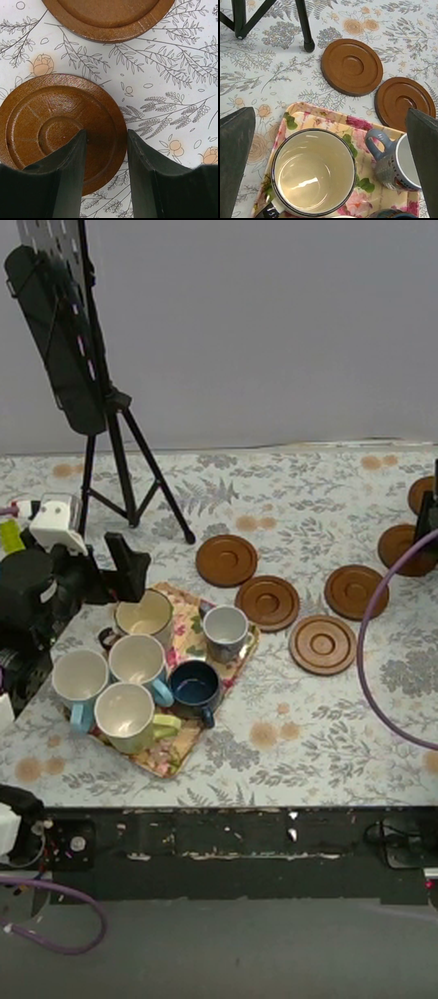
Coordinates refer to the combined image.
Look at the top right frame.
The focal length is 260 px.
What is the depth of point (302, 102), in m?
0.382
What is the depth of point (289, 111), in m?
0.376
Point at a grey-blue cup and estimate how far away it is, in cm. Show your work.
Position in the image: (394, 162)
Edges: (384, 132), (400, 190)
Apparent span = √((400 - 384)² + (190 - 132)²) = 60 px
Real span ≈ 7.2 cm
Distance = focal length · real span / apparent span = 260 · 7.2 / 60 = 31.2 cm
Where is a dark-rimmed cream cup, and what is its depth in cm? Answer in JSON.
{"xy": [313, 172], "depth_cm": 34.5}
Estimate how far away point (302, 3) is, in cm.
34.9
